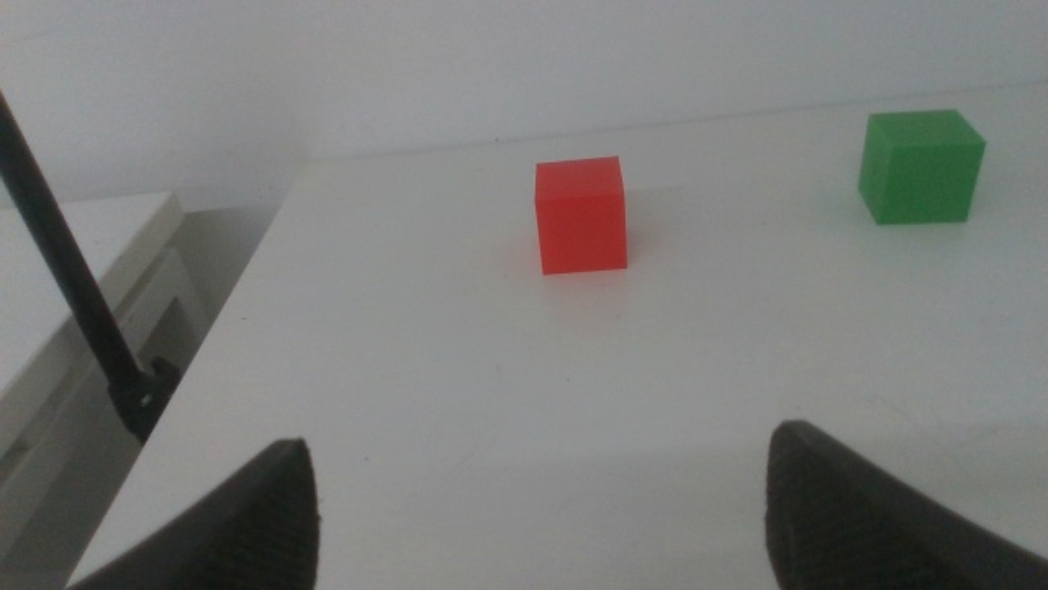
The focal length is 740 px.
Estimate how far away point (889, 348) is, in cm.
35.7
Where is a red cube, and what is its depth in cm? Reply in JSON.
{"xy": [583, 213], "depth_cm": 42.7}
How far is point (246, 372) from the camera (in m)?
0.401
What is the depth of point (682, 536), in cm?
28.2
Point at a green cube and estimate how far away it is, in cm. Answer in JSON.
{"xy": [922, 167], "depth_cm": 43.3}
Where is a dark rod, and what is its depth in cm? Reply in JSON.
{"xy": [74, 281], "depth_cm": 42.5}
